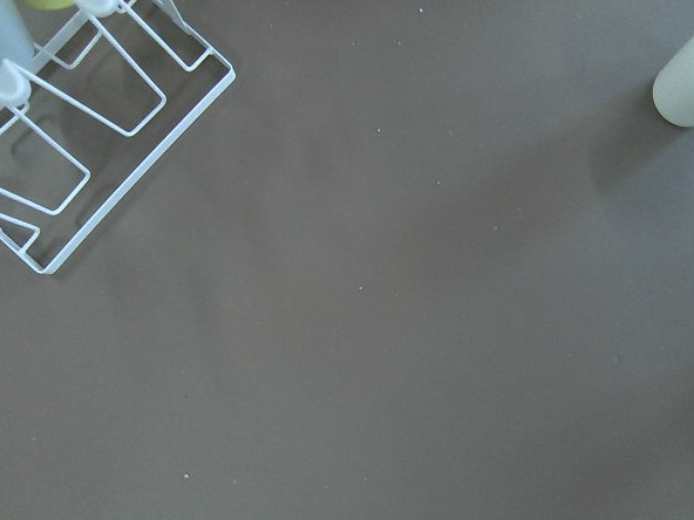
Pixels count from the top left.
The camera is separated from the spot at (630,238) by forty-five centimetres.
The depth of the spot at (501,449) is forty-three centimetres.
Taking depth into account, the spot at (630,238) and the spot at (217,294) are thirty-four centimetres apart.
The estimated depth of the spot at (230,339) from the camera is forty-four centimetres.
The distance from the spot at (341,437) to the spot at (297,22) is thirty-five centimetres.
The spot at (217,294) sits forty-four centimetres from the camera.
